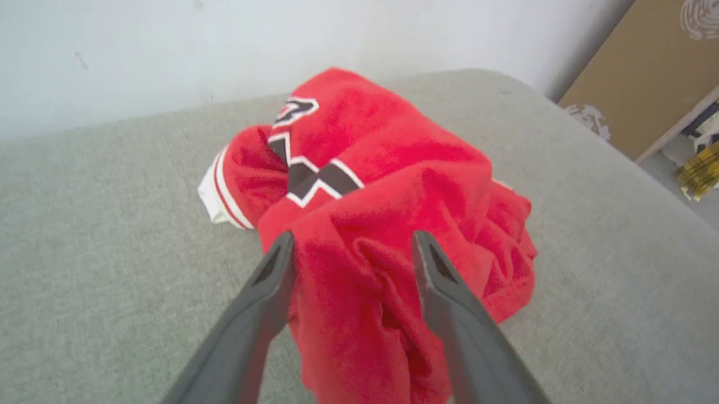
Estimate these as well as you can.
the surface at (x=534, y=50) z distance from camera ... 25.1 in
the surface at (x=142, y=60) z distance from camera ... 13.7 in
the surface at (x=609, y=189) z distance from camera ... 13.3 in
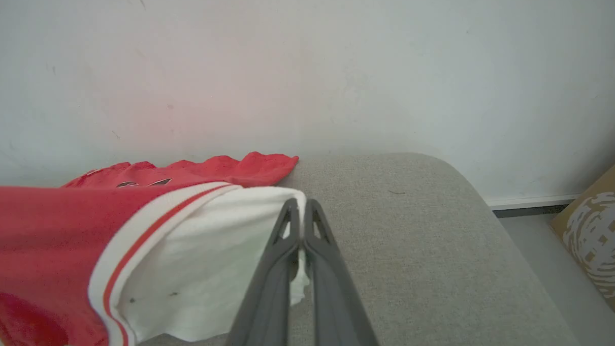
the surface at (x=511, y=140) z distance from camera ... 19.9 in
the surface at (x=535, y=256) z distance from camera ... 23.3 in
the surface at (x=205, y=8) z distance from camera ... 12.5 in
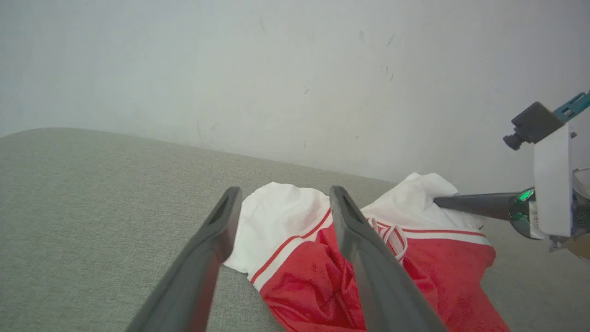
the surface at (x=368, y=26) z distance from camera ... 18.3 in
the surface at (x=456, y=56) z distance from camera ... 19.6 in
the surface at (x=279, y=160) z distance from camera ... 23.9 in
